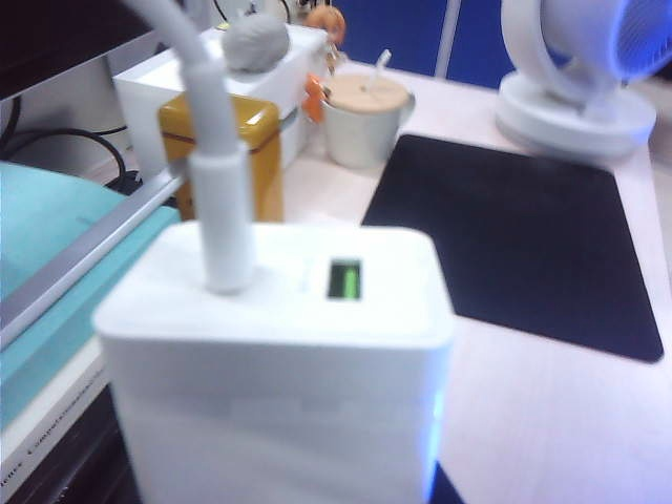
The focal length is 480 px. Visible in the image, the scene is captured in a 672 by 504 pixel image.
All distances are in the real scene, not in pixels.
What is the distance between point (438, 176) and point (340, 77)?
0.168 meters

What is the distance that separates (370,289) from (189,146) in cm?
34.3

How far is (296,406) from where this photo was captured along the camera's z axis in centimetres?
6.2

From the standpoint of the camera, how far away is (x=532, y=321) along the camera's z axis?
0.400 meters

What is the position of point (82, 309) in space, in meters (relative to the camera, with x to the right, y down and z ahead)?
(-0.143, 0.031, 0.261)

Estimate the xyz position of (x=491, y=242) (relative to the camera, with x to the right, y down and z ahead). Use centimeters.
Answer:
(14.8, -1.1, 48.0)

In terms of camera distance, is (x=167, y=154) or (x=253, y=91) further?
(x=253, y=91)

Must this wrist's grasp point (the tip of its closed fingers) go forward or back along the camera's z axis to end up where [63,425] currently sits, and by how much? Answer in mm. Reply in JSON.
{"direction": "forward", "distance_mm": 151}

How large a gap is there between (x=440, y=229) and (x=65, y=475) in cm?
37.2

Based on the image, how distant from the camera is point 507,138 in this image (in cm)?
66.4

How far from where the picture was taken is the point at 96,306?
0.271 m

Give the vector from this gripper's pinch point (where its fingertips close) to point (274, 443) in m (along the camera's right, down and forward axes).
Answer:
(0.000, -0.012, -0.030)

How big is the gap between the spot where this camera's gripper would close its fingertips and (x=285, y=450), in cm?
3.1

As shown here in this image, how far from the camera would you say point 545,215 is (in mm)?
522

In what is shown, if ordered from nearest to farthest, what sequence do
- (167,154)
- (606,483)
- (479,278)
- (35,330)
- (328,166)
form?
(35,330) < (606,483) < (167,154) < (479,278) < (328,166)

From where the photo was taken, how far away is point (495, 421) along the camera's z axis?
32.8 cm

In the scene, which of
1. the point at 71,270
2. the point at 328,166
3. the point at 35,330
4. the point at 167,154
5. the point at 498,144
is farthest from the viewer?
the point at 498,144

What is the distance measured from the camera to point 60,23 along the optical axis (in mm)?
274

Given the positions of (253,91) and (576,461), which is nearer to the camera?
(576,461)

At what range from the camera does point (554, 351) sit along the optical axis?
37.9cm

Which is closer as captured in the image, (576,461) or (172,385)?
(172,385)

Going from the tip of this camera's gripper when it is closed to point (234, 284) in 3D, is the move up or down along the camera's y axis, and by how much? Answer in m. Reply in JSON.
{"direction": "up", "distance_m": 0.034}

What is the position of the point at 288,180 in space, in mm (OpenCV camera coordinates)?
(-65, -84, 547)

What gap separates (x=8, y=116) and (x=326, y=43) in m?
0.344

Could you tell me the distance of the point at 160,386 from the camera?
60 millimetres

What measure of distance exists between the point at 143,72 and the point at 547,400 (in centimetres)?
43.5

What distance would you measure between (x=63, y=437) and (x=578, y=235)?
1.559 feet
